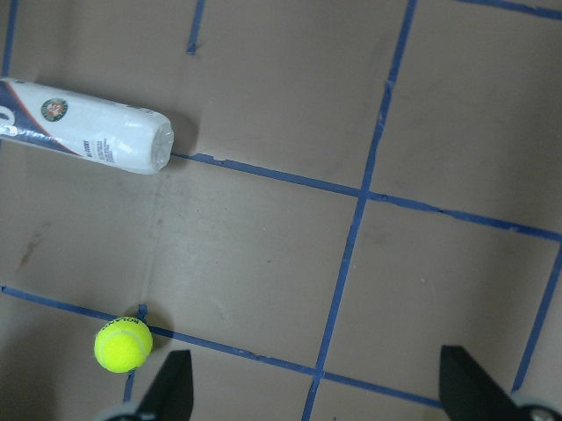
[INFO] real distance the spot at (279, 196) to the spot at (8, 67): 39.1 cm
[INFO] sensor-to-spot at (147, 224) distance: 52.3 cm
[INFO] the spot at (435, 17)-to-spot at (119, 230) depth gap: 7.9 cm
[INFO] depth reading for the spot at (8, 67): 52.1 cm
[INFO] sensor-to-spot at (279, 196) distance: 49.7 cm
